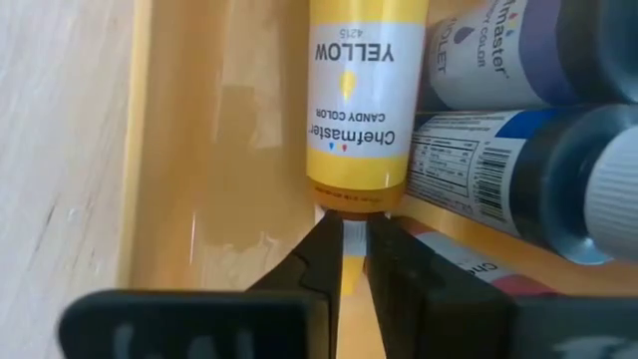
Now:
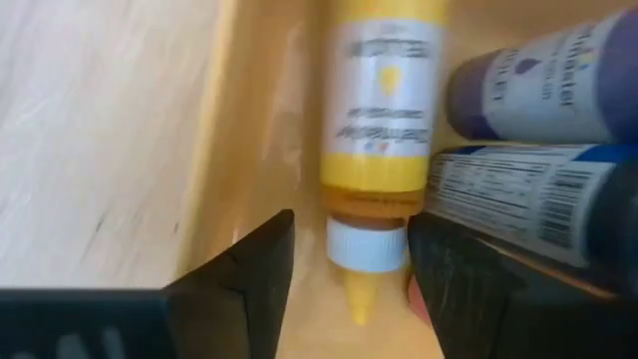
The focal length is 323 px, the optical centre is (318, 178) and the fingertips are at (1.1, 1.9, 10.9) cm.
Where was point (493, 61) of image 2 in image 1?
[437, 31]
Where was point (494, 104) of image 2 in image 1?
[439, 74]
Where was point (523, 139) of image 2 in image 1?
[466, 106]
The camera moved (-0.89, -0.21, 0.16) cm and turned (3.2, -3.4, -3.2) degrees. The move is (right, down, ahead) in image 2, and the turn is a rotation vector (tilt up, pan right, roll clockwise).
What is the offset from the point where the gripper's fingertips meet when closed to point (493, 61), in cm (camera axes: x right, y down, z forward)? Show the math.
Same point in image 1: (437, 31)
Lens distortion: small
With the camera's turn undone = (437, 31) rotated by (-3.2, 3.4, 3.2) degrees = (464, 56)
Shift in x = 464 - 493 = -29 px
Pixels from centre = 464 - 318 = 146 px
Depth = (focal length · move right - pixels from centre · move ahead) / shift = (323 · (-0.89) - 146 · 0.16) / (-29) = (-287.47 - 23.36) / (-29) = -310.83 / (-29) = 10.7 cm
Right of the camera = (x - centre x) · depth / focal length = (493 - 318) · 10.7 / 323 = 5.8 cm
Down from the camera = (y - centre y) · depth / focal length = (61 - 178) · 10.7 / 323 = -3.9 cm
Offset = (right, down, depth) - fingertips = (5.8, -3.9, 10.7) - (1.1, 1.9, 10.9) = (4.7, -5.8, -0.2) cm
Would closing now pinch that exact spot? no
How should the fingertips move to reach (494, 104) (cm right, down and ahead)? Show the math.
Same point in image 1: (439, 74)
Lens distortion: small
With the camera's turn undone = (439, 74) rotated by (-3.2, 3.4, 3.2) degrees = (464, 99)
Shift in x = 464 - 494 = -30 px
Pixels from centre = 464 - 318 = 146 px
Depth = (focal length · move right - pixels from centre · move ahead) / shift = (323 · (-0.89) - 146 · 0.16) / (-30) = (-287.47 - 23.36) / (-30) = -310.83 / (-30) = 10.4 cm
Right of the camera = (x - centre x) · depth / focal length = (494 - 318) · 10.4 / 323 = 5.7 cm
Down from the camera = (y - centre y) · depth / focal length = (104 - 178) · 10.4 / 323 = -2.4 cm
Offset = (right, down, depth) - fingertips = (5.7, -2.4, 10.4) - (1.1, 1.9, 10.9) = (4.6, -4.3, -0.5) cm
Would closing now pinch that exact spot? no
